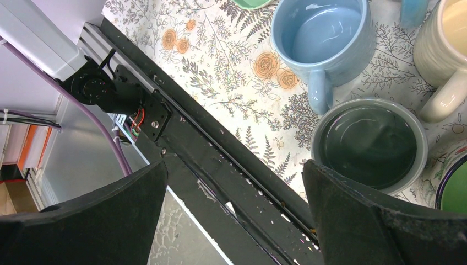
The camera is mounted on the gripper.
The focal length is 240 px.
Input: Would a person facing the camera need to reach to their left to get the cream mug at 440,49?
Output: Yes
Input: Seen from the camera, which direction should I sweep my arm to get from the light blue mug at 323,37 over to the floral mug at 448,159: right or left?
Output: Right
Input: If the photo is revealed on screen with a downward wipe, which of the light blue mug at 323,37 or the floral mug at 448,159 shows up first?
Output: The light blue mug
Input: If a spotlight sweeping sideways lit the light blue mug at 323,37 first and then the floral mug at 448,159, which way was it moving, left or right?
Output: Right
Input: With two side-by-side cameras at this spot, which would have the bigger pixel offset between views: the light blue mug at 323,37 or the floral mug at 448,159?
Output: The floral mug
